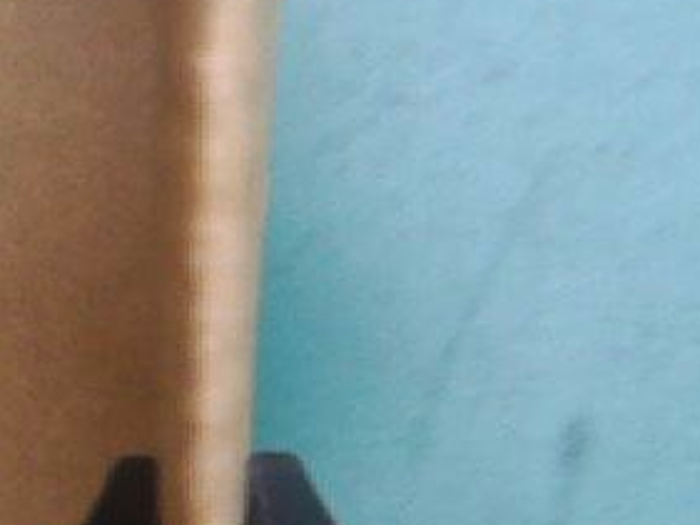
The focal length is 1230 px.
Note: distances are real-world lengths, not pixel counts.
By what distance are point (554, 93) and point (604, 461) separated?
0.077 m

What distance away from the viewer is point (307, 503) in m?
0.109

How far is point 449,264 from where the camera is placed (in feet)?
0.841

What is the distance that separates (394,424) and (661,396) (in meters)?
0.055

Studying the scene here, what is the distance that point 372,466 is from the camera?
0.854 ft

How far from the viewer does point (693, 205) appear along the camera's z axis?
0.261 metres

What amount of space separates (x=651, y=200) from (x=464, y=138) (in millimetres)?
40

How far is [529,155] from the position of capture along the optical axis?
0.255 meters

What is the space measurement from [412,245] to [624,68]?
55 millimetres

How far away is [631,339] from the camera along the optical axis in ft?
0.864

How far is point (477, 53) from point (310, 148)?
3.8cm

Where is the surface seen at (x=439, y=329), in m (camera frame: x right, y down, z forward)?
(0.018, 0.014, 0.258)

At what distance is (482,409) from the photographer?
0.858 ft

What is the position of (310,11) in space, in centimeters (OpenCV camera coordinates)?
(-0.8, -5.0, 24.5)

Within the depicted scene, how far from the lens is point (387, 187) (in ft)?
0.828

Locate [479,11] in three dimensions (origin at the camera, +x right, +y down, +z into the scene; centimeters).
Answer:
(2.5, -5.0, 24.9)

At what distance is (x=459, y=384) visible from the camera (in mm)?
260
